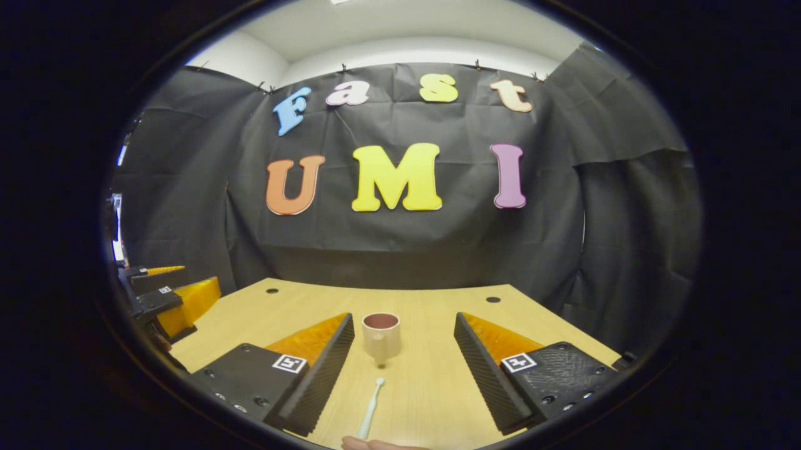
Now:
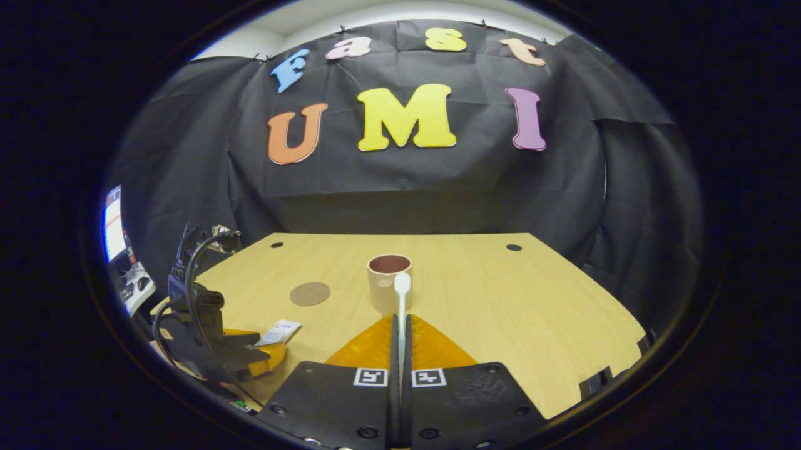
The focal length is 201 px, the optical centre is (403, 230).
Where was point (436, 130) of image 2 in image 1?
[424, 193]
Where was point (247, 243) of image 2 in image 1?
[242, 284]
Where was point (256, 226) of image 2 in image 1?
[251, 268]
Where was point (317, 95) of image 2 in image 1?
[315, 145]
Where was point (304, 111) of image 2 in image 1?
[302, 161]
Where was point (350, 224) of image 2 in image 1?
[341, 277]
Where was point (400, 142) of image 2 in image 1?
[391, 205]
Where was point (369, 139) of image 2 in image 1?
[362, 200]
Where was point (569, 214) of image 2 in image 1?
[548, 262]
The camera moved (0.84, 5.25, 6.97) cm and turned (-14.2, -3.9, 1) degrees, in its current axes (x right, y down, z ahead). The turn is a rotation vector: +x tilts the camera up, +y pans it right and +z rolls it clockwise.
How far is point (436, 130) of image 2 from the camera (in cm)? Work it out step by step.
Match in image 1: (424, 193)
Lens distortion: too large to triangulate
Depth ~ 61.2 cm
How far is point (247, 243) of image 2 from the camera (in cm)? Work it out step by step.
Match in image 1: (242, 284)
Lens distortion: too large to triangulate
Depth ~ 79.1 cm
